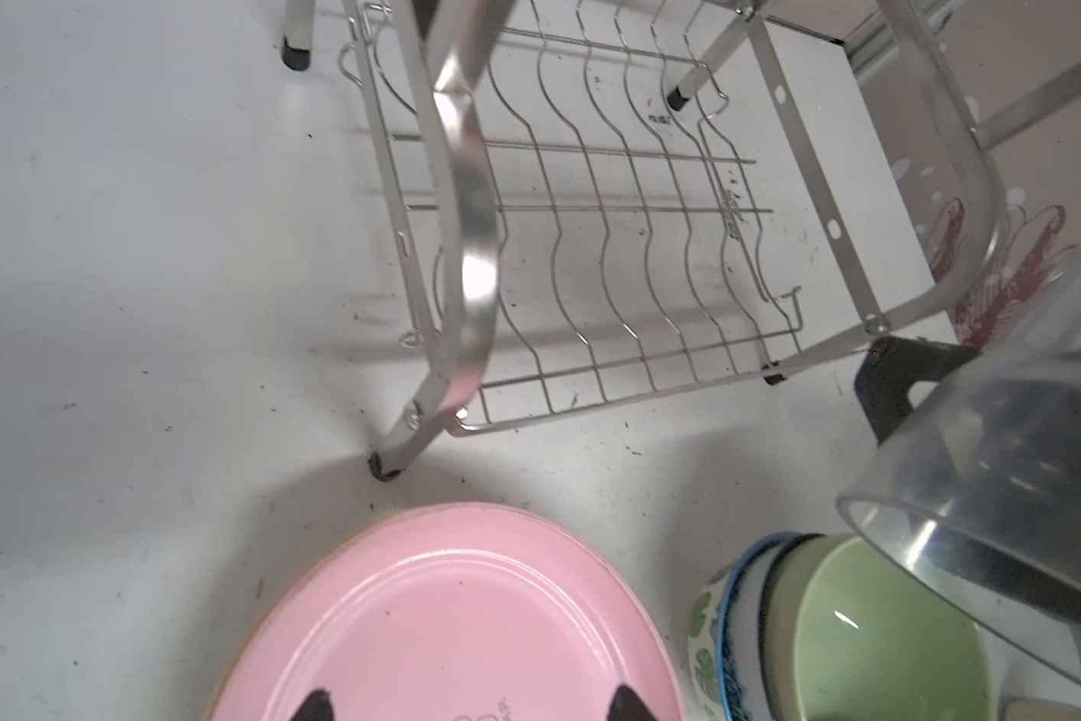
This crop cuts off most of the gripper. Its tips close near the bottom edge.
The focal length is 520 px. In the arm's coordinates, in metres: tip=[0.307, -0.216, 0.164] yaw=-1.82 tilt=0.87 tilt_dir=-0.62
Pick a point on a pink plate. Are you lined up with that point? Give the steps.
Pink plate: pixel (413, 602)
Where the gripper would land if lowered straight down: (337, 654)
Error right in the image ≈ 0.031 m
Error up in the image ≈ 0.017 m
Image right, in the arm's axes = (cos(yaw), sin(yaw)) = (cos(-1.82), sin(-1.82)) = (-0.247, -0.969)
Image up, in the arm's axes = (-sin(yaw), cos(yaw)) = (0.969, -0.247)
Move = error right · image right + error up · image up = 0.031 · (-0.247, -0.969) + 0.017 · (0.969, -0.247) = (0.009, -0.034) m
Goal = tip + move = (0.307, -0.216) + (0.009, -0.034) = (0.316, -0.250) m
Length of the move = √(0.009² + (-0.034)²) = 0.035 m
Lined up (within 0.02 m)? 0.035 ≥ 0.02, so no
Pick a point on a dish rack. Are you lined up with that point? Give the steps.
Dish rack: pixel (464, 205)
Where the gripper would land if lowered straight down: (337, 654)
Error right in the image ≈ 0.002 m
Error up in the image ≈ 0.108 m
Image right, in the arm's axes = (cos(yaw), sin(yaw)) = (cos(-1.82), sin(-1.82)) = (-0.247, -0.969)
Image up, in the arm's axes = (-sin(yaw), cos(yaw)) = (0.969, -0.247)
Move = error right · image right + error up · image up = 0.002 · (-0.247, -0.969) + 0.108 · (0.969, -0.247) = (0.104, -0.029) m
Goal = tip + move = (0.307, -0.216) + (0.104, -0.029) = (0.411, -0.245) m
Length of the move = √(0.104² + (-0.029)²) = 0.108 m
Lined up (within 0.02 m)? 0.108 ≥ 0.02, so no
